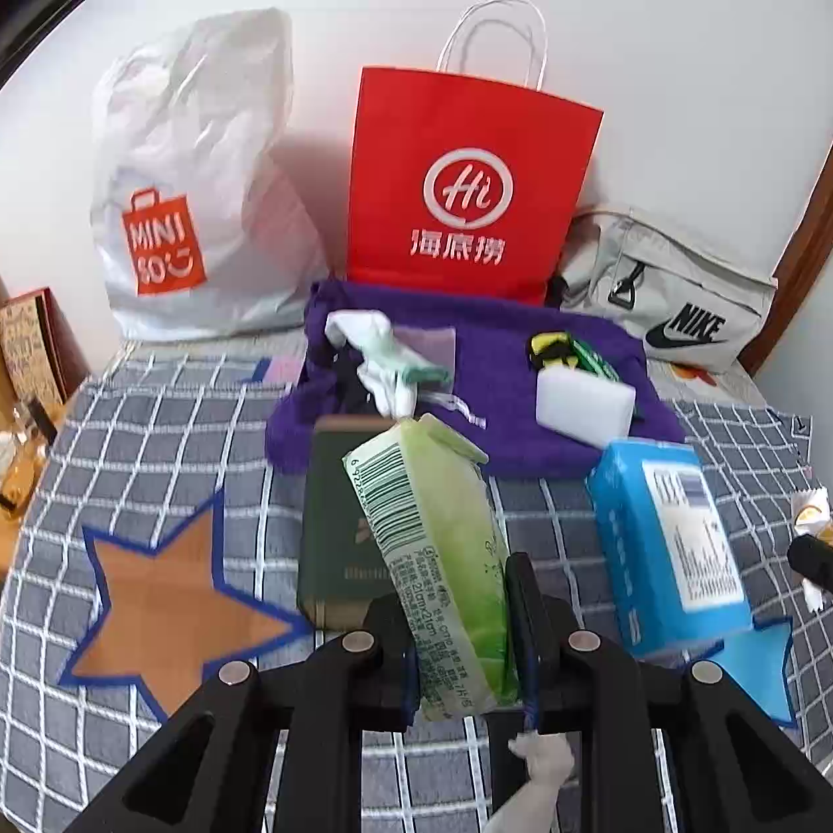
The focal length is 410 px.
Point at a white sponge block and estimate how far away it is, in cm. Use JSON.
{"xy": [584, 397], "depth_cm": 31.6}
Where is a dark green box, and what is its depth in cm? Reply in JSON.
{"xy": [341, 518], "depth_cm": 20.3}
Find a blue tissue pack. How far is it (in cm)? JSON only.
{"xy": [666, 538], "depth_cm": 24.2}
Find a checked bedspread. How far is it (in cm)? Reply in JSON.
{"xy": [142, 432], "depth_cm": 26.7}
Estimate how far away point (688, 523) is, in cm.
25.3
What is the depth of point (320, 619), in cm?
20.1
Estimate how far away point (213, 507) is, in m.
0.249
